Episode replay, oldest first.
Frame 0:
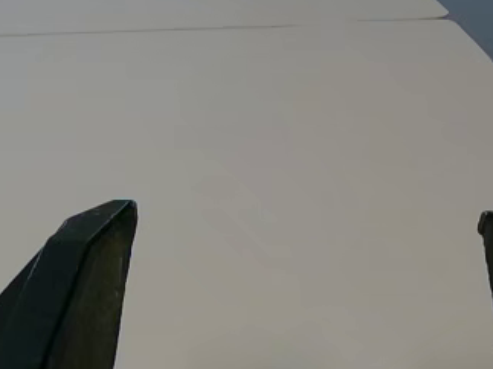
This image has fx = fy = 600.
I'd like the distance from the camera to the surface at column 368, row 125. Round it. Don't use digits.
Thirty-five centimetres

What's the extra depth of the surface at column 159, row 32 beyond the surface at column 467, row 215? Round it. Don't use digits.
Thirteen centimetres

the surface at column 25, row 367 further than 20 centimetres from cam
Nope

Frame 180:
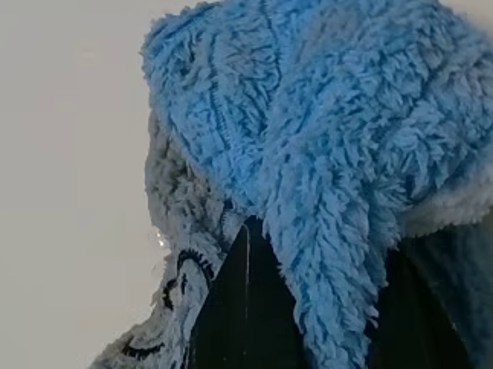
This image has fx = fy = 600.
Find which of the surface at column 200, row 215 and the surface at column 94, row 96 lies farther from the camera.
The surface at column 94, row 96

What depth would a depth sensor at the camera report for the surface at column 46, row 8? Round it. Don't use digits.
Twenty centimetres

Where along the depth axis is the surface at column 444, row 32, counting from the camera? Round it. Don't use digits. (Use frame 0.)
Forty-five centimetres

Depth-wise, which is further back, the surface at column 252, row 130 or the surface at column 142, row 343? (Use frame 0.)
The surface at column 252, row 130

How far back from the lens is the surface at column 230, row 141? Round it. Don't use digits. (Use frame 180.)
Twelve centimetres

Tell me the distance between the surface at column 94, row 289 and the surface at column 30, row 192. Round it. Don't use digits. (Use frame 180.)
Four centimetres

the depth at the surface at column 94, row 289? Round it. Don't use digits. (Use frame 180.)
Seventeen centimetres

